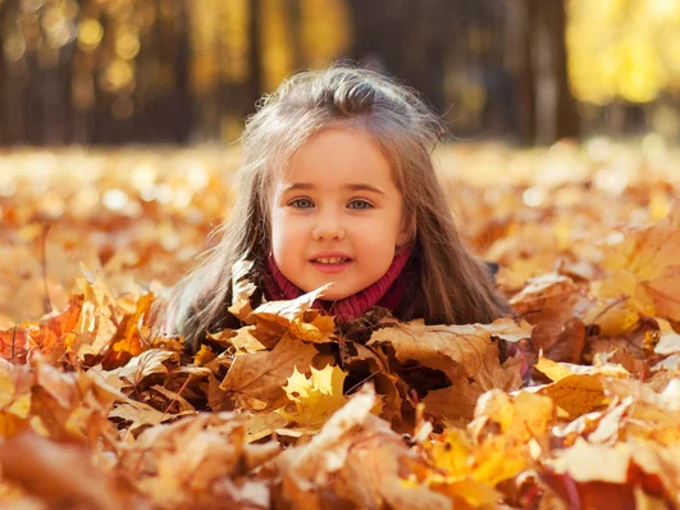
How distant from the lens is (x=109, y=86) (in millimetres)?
34668

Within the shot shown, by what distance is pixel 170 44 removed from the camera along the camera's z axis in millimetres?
29503

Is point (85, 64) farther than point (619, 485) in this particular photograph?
Yes

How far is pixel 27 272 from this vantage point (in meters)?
3.23

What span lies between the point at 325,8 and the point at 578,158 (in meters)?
24.6

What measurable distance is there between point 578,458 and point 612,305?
1.26 metres

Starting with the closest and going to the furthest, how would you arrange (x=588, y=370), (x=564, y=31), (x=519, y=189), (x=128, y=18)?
(x=588, y=370)
(x=519, y=189)
(x=564, y=31)
(x=128, y=18)

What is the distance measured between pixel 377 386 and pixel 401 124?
0.67 meters

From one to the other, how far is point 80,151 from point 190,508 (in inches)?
594

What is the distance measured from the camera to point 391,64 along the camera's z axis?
130 ft

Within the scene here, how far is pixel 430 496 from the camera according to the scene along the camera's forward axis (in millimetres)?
1193

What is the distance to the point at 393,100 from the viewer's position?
7.56 ft

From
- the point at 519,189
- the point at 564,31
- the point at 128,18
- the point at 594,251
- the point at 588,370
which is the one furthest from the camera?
the point at 128,18

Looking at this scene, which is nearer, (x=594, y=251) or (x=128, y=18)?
(x=594, y=251)

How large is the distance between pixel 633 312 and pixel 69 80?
26593 millimetres

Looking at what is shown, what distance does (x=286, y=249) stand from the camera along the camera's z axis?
210 cm

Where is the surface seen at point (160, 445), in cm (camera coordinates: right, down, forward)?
(-26, 28, 128)

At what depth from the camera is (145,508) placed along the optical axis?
1.01 m

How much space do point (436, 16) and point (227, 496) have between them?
37.2 m

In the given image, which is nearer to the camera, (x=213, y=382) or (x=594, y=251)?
(x=213, y=382)

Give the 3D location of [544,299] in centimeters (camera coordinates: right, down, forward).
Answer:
(59, 13, 251)

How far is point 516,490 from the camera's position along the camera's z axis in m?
1.34

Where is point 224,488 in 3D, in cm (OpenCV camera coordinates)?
(-15, 31, 116)
